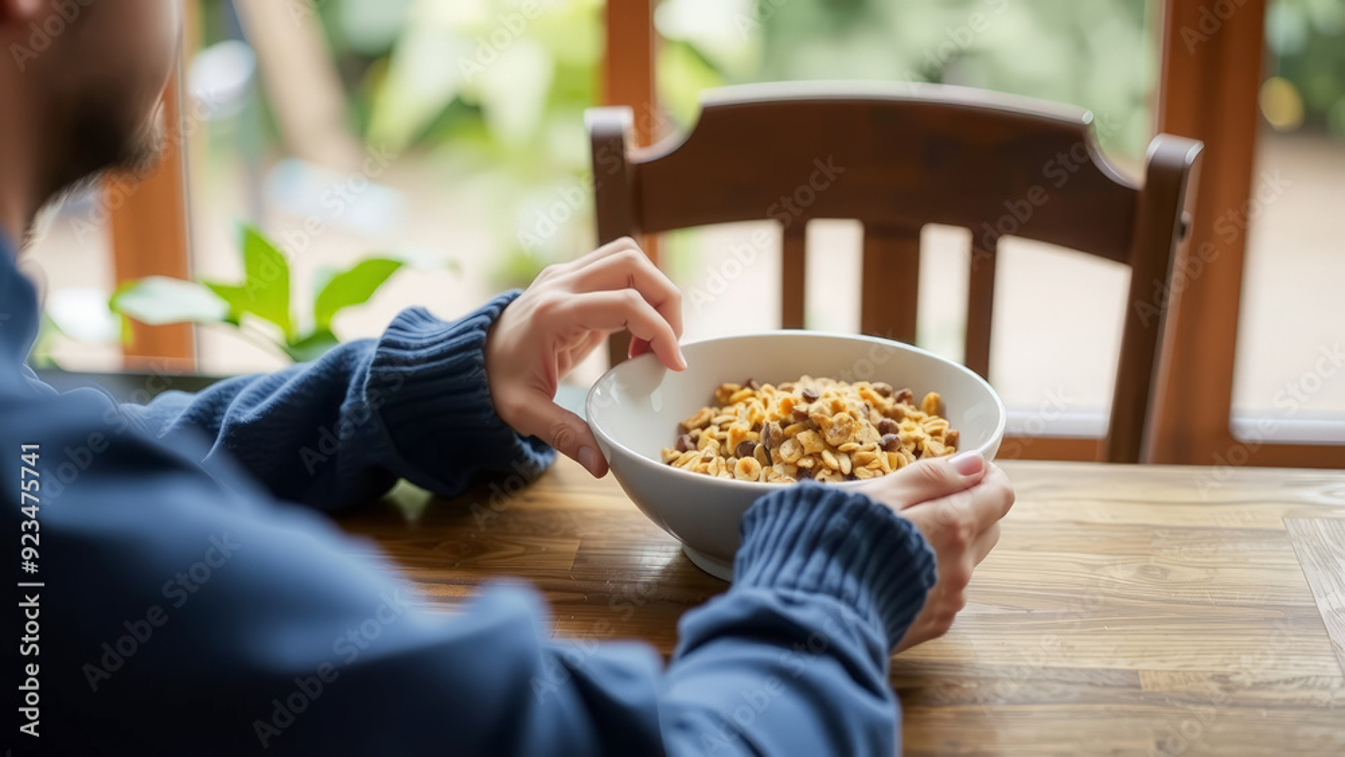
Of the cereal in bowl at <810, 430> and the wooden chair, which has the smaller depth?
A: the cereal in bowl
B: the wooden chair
A: the cereal in bowl
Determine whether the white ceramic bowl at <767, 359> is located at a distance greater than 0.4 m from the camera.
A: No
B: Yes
B: Yes
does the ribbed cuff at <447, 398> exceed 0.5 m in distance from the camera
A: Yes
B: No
A: Yes
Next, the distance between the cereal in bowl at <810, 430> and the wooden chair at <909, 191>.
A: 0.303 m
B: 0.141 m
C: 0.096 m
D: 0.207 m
A: 0.303 m
